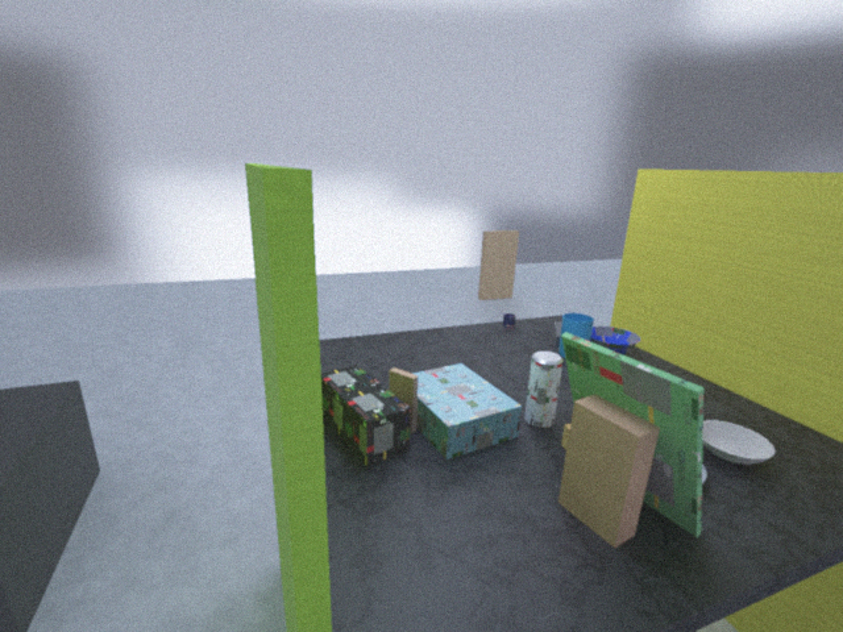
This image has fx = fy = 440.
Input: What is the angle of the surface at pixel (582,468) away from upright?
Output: 0°.
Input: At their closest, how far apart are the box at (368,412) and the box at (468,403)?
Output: 4.3 centimetres.
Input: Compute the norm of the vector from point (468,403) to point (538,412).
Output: 13.6 centimetres.
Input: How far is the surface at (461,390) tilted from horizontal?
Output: 0°.
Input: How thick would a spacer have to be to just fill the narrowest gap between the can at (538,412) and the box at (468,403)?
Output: 4.2 centimetres.
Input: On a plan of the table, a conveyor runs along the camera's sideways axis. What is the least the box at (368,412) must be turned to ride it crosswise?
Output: 35°.
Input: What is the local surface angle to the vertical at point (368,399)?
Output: 90°.
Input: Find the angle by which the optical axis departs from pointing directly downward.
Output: 71°.
